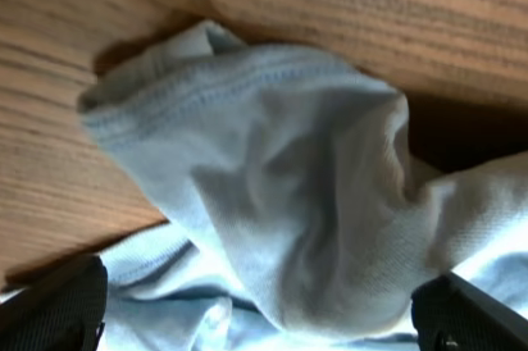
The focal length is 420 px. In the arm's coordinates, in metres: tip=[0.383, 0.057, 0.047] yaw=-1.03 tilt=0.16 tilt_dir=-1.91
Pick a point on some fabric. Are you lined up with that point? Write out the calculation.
Fabric: at (251, 131)
Going straight down, the gripper lands at: (247, 174)
Gap right in the picture ≈ 0.002 m
Gap up in the picture ≈ 0.013 m
Picture right, in the arm's axes = (cos(yaw), sin(yaw)) = (cos(-1.03), sin(-1.03)) = (0.515, -0.857)
Picture up, in the arm's axes = (-sin(yaw), cos(yaw)) = (0.857, 0.515)
Move = gap right × picture right + gap up × picture up = 0.002 × (0.515, -0.857) + 0.013 × (0.857, 0.515) = (0.012, 0.005) m
Target = tip + move = (0.383, 0.057) + (0.012, 0.005) = (0.395, 0.062) m
Distance to move = √(0.012² + 0.005²) = 0.013 m
Lined up (within 0.02 m)? 0.013 < 0.02, so yes
